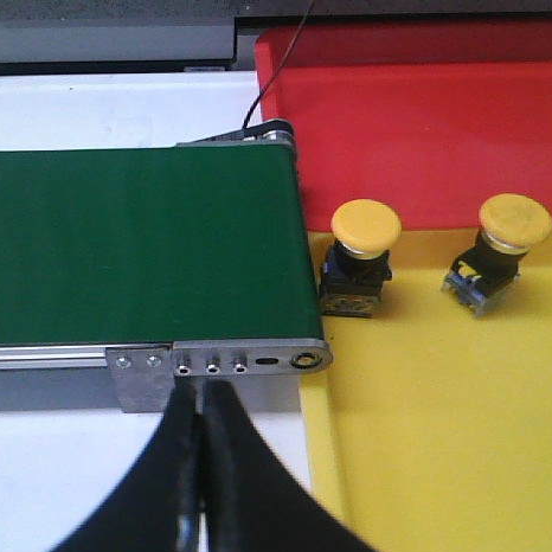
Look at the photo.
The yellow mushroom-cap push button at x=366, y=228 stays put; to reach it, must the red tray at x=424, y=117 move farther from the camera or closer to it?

closer

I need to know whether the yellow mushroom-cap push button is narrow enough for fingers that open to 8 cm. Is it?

yes

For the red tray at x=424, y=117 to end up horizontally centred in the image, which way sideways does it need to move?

left

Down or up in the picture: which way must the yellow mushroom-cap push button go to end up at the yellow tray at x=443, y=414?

down

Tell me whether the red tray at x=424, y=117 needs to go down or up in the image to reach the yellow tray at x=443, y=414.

down

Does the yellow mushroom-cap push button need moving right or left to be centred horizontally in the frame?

left

